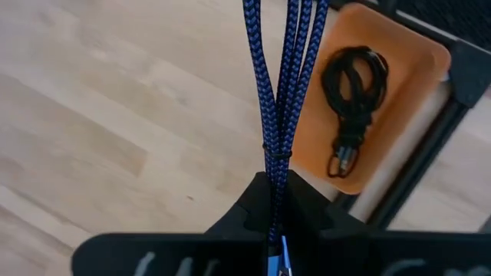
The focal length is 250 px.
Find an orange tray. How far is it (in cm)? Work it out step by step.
Position in the image: (416, 57)
Endpoints: (316, 176), (402, 25)
Span in pixels = sqrt((402 - 316)^2 + (176 - 25)^2) = 174 px
Actual span ≈ 19.2 cm
Depth = focal length * actual span / span in pixels = 250 * 19.2 / 174 = 27.6 cm
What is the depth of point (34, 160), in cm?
42.9
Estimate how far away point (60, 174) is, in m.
0.426
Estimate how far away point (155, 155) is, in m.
0.391
